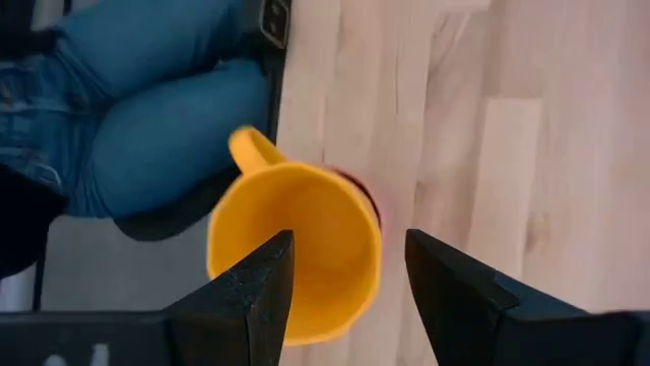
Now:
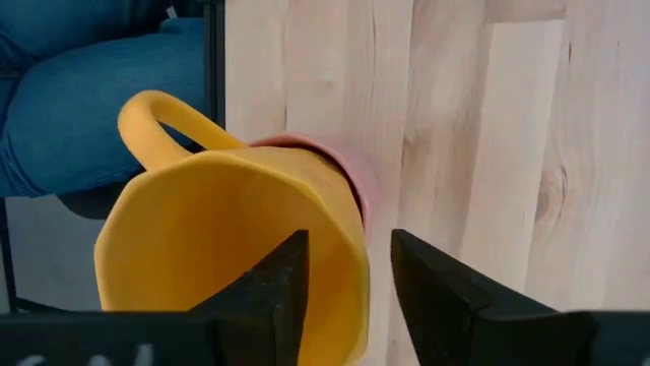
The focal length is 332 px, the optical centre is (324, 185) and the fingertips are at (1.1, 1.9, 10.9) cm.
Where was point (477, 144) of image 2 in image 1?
[476, 190]
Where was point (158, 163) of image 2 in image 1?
[253, 169]
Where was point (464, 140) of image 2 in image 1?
[465, 186]
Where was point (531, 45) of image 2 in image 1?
[517, 116]
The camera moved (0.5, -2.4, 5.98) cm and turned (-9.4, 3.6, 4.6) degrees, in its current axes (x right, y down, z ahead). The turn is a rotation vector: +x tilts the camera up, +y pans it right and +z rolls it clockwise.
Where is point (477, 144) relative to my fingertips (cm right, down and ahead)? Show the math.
Match in image 1: (476, 190)
Lens distortion: small
Without the rotation = (476, 190) rotated by (9.4, -3.6, -4.6) degrees = (451, 124)
Parallax in x = 451 − 477 = -26 px
Pixels from centre = 451 − 324 = 127 px
Depth = (focal length × move right − pixels from centre × move ahead) / parallax = (332 × 0.5 − 127 × 5.98) / (-26) = (166 − 759.46) / (-26) = -593.46 / (-26) = 22.8 cm
Right of the camera = (x − centre x) × depth / focal length = (477 − 324) × 22.8 / 332 = 10.5 cm
Down from the camera = (y − centre y) × depth / focal length = (144 − 185) × 22.8 / 332 = -2.8 cm
Offset = (right, down, depth) − fingertips = (10.5, -2.8, 22.8) − (1.1, 1.9, 10.9) = (9.4, -4.7, 11.9) cm
Would closing now pinch that exact spot? no
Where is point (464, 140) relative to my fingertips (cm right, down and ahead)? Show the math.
Match in image 1: (465, 186)
Lens distortion: small
Without the rotation = (465, 186) rotated by (9.4, -3.6, -4.6) degrees = (440, 121)
Parallax in x = 440 − 464 = -24 px
Pixels from centre = 440 − 324 = 116 px
Depth = (focal length × move right − pixels from centre × move ahead) / parallax = (332 × 0.5 − 116 × 5.98) / (-24) = (166 − 693.68) / (-24) = -527.68 / (-24) = 22.0 cm
Right of the camera = (x − centre x) × depth / focal length = (464 − 324) × 22.0 / 332 = 9.3 cm
Down from the camera = (y − centre y) × depth / focal length = (140 − 185) × 22.0 / 332 = -3.0 cm
Offset = (right, down, depth) − fingertips = (9.3, -3.0, 22.0) − (1.1, 1.9, 10.9) = (8.2, -4.9, 11.1) cm
Would closing now pinch that exact spot? no
